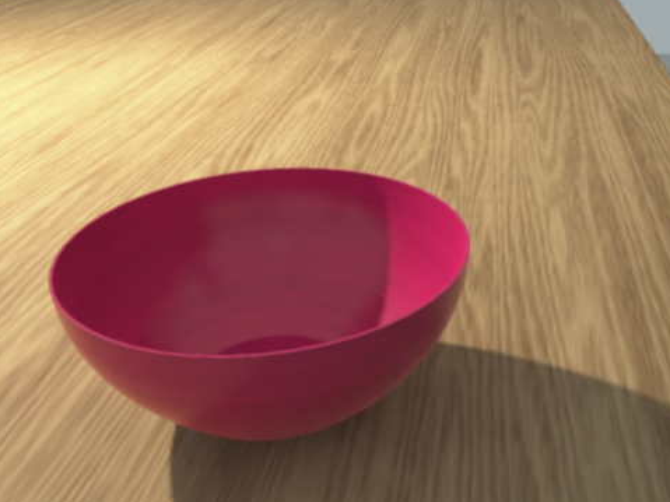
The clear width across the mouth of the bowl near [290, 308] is 15.2 centimeters.
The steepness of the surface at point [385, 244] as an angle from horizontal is 61 degrees.
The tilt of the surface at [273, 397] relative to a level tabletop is 71 degrees.
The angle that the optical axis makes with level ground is 26 degrees.
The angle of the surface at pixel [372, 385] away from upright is 27 degrees.
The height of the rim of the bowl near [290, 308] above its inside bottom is 6.4 centimeters.
